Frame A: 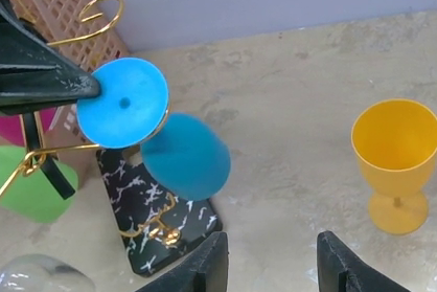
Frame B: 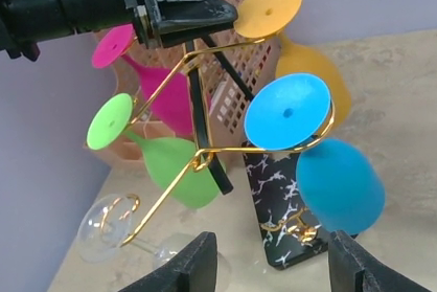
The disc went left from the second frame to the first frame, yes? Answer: yes
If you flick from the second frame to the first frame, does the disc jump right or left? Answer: left
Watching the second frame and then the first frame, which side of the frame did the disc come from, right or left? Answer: right
